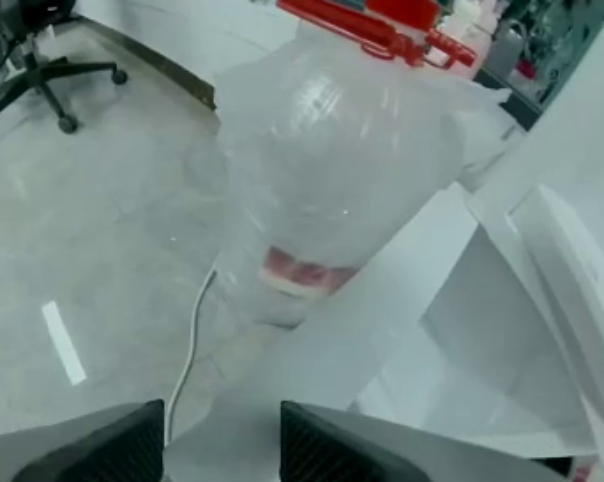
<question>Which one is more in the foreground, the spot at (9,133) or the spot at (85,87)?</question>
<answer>The spot at (9,133)</answer>
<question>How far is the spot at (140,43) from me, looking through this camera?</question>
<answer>About 1024 mm</answer>
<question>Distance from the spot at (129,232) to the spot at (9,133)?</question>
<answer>About 821 mm</answer>
